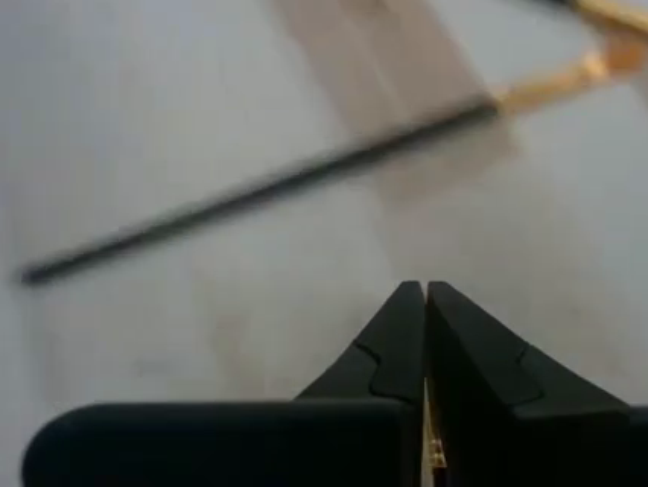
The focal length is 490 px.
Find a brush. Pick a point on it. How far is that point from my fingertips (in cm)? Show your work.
Where the fingertips would meet: at (435, 304), depth: about 11.0 cm
Brush: at (604, 66), depth: about 13.1 cm
Ahead = object depth - fingertip depth = 13.1 - 11.0 = 2.1 cm
Right of the fingertips: about 4.8 cm
Down from the fingertips: about -6.0 cm
Straight-line distance = sqrt(ahead^2 + right^2 + down^2) = sqrt(2.1^2 + 4.8^2 + (-6.0)^2) = 8.0 cm
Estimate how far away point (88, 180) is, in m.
0.137
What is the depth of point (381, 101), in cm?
13.5
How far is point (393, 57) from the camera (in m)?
0.138
